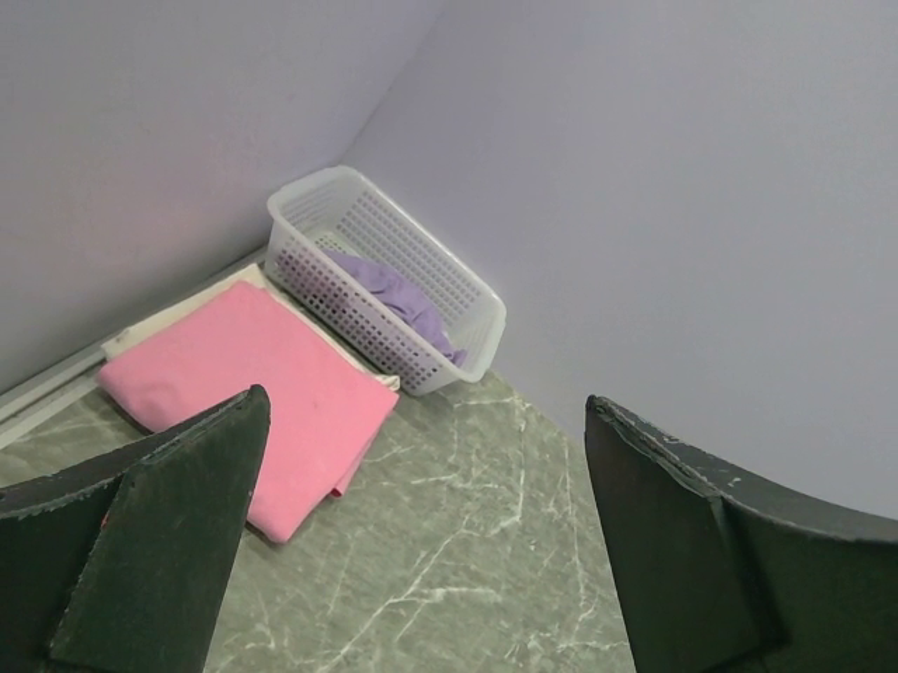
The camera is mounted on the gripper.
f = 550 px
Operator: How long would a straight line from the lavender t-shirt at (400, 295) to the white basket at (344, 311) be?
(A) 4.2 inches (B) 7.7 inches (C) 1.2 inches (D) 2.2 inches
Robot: (A)
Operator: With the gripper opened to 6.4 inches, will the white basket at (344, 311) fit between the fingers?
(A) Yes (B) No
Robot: (B)
